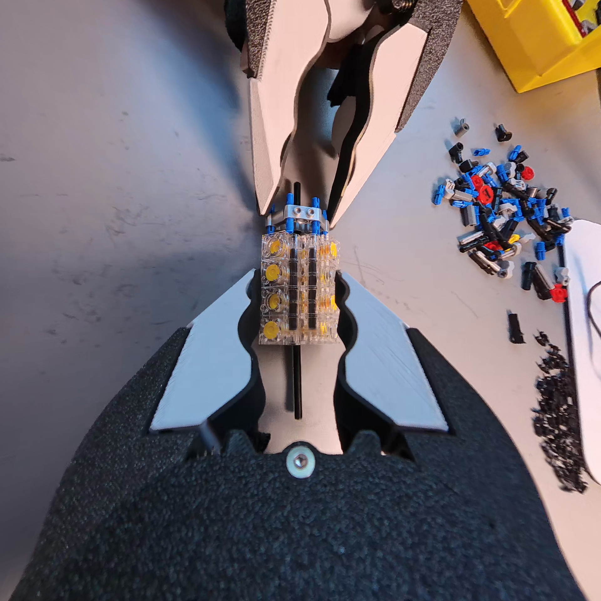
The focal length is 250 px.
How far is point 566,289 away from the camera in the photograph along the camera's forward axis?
22.2 centimetres

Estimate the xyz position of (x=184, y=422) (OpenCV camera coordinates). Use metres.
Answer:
(-0.029, 0.031, 0.063)

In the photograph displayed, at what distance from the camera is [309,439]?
15.4 centimetres

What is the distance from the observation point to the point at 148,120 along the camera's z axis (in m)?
0.16

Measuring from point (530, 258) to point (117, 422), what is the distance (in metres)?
0.30

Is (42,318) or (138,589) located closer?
(138,589)

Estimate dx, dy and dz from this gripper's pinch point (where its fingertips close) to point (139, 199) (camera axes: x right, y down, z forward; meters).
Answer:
(-0.098, -0.047, 0.001)

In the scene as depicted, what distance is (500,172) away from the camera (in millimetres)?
223

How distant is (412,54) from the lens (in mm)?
124

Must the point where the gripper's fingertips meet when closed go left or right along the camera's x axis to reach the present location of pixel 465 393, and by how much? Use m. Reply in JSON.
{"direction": "right", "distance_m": 0.046}

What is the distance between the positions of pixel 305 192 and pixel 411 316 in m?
0.12

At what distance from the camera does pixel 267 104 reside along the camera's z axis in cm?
12.0

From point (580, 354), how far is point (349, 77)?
0.28 meters

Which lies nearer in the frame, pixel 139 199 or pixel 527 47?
pixel 139 199

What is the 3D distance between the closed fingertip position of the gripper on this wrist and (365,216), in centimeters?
7.8

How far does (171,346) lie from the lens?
8.6 centimetres

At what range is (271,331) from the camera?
13.9 cm

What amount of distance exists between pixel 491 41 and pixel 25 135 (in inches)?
15.45

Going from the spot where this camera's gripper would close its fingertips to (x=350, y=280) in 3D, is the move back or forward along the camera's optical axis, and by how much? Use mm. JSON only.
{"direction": "back", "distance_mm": 29}

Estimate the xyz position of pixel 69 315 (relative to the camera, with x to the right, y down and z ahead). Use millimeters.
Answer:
(-124, 8, 136)

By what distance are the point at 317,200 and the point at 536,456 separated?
0.24 m

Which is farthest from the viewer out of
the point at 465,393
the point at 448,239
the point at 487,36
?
the point at 487,36

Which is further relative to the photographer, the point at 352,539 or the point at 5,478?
the point at 5,478

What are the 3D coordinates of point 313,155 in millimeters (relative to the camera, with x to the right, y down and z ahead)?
(9, -107, 186)

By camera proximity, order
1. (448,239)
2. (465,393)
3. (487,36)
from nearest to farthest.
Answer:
(465,393) < (448,239) < (487,36)

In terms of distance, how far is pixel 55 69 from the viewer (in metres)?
0.15

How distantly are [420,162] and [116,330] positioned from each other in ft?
0.82
